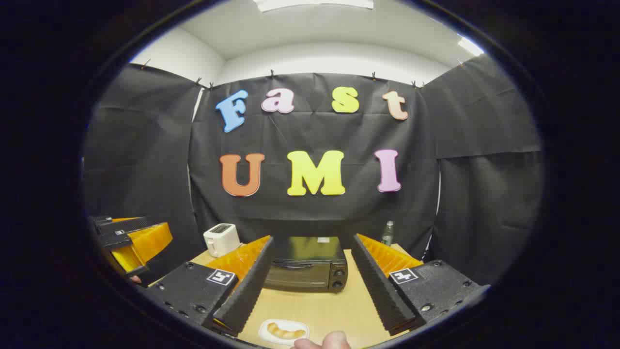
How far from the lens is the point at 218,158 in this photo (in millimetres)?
899

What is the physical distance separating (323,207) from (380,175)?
422 millimetres

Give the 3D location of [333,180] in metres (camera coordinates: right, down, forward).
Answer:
(0.136, 0.011, 0.921)

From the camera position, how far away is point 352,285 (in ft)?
1.517

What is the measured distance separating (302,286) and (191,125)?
1239 millimetres

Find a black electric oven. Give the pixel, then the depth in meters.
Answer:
(305, 266), 0.409 meters

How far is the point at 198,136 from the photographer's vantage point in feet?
2.669

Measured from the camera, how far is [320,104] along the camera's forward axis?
92.1 centimetres

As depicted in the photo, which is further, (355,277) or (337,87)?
(337,87)

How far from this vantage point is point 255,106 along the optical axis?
0.912 meters

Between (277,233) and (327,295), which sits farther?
(277,233)

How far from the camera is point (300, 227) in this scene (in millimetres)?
908

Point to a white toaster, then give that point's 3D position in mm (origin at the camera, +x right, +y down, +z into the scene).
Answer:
(222, 239), at (-437, 337, 612)

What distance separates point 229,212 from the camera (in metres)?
0.909

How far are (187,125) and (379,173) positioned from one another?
1.348 meters

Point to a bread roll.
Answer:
(285, 332)

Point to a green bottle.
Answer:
(387,233)

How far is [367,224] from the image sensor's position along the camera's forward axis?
0.893m

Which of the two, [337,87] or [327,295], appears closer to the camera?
[327,295]

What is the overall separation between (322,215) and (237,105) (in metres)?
1.028

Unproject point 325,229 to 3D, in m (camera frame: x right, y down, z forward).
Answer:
(0.085, 0.356, 0.901)
